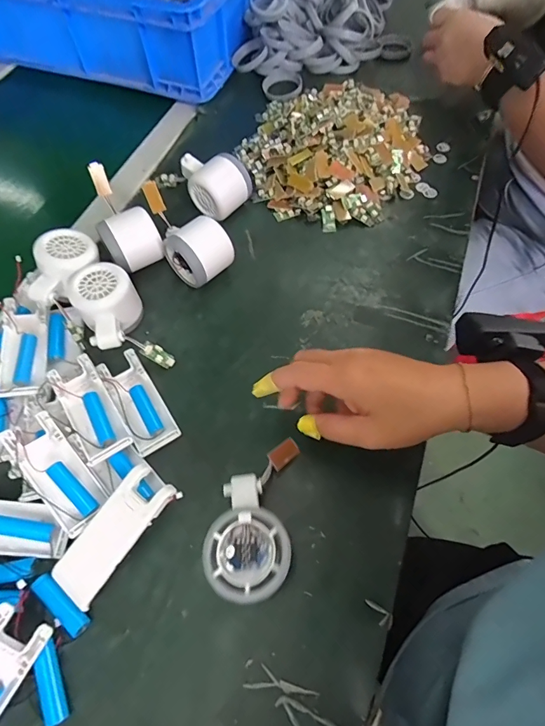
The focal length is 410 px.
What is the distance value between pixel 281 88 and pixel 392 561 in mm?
650

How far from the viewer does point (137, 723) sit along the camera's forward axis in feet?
0.902

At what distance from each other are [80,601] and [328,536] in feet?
0.625

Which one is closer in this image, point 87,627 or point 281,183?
point 87,627

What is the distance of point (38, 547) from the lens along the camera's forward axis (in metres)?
0.319

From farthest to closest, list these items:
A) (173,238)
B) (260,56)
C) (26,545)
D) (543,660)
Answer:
(260,56)
(173,238)
(26,545)
(543,660)

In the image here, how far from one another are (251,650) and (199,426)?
175mm

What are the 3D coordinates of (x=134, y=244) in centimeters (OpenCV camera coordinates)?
(-14.2, -12.3, 42.3)

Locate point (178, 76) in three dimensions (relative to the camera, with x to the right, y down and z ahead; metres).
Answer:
(-0.133, -0.403, 0.573)

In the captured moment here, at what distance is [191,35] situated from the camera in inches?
20.35

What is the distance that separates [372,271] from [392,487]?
9.23 inches

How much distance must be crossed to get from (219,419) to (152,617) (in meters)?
0.160

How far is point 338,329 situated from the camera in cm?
42.0

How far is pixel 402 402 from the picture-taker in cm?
28.4

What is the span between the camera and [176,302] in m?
0.439

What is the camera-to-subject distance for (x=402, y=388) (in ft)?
0.936

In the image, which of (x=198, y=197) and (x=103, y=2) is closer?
(x=198, y=197)

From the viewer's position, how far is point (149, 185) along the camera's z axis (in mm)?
435

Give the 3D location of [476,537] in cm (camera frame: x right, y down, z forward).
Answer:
(49.2, 42.1, 98.6)

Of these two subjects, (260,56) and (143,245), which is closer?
(143,245)

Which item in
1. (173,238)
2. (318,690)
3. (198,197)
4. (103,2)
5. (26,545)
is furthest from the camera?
(103,2)

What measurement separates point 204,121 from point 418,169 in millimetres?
306

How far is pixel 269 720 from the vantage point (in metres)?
0.272
